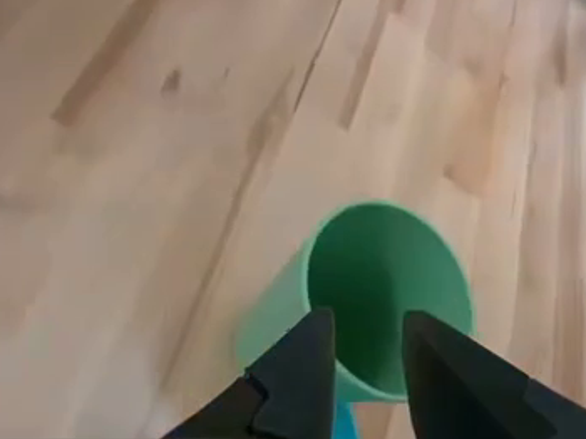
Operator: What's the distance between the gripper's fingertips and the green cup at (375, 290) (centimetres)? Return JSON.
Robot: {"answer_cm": 17.2}
